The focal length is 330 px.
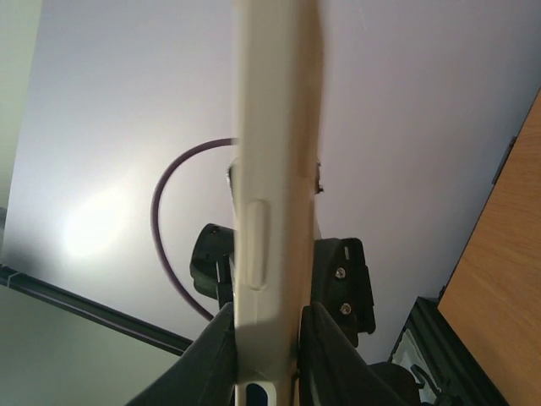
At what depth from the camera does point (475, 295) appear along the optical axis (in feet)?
1.553

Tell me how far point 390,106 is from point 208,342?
0.619 meters

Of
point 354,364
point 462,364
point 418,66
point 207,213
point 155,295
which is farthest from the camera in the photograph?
point 155,295

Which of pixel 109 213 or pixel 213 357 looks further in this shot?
pixel 109 213

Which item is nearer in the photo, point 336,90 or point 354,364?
point 354,364

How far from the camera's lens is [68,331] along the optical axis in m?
0.797

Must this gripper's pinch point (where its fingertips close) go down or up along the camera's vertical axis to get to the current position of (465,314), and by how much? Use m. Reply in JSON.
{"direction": "down", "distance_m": 0.134}

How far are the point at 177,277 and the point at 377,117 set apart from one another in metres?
0.530

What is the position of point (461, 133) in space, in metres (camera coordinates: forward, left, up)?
(0.593, -0.347, 0.123)

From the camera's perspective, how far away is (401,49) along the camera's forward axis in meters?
0.586

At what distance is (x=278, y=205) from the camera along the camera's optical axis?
0.065 meters

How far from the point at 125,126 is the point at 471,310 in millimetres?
700

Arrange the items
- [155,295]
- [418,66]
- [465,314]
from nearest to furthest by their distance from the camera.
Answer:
[465,314], [418,66], [155,295]

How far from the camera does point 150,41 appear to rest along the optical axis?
642 millimetres

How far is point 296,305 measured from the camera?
0.072 metres

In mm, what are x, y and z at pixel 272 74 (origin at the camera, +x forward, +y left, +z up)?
(61, 0, 23)

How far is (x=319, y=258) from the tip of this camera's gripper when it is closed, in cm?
9.3

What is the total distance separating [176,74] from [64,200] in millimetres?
384

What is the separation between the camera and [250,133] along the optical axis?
2.49 inches

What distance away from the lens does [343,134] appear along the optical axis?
62.7 cm

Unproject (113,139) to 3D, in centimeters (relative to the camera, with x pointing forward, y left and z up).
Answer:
(69.3, 33.0, 12.9)

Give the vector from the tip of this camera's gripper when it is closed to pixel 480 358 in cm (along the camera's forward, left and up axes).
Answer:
(32.4, -26.9, -16.9)

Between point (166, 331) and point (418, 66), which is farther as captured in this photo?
point (166, 331)

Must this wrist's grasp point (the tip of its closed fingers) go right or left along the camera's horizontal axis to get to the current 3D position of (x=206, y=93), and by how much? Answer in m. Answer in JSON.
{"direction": "left", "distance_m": 0.125}

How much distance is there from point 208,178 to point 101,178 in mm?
244

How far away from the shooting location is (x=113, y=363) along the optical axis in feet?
2.610

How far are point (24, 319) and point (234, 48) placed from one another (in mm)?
817
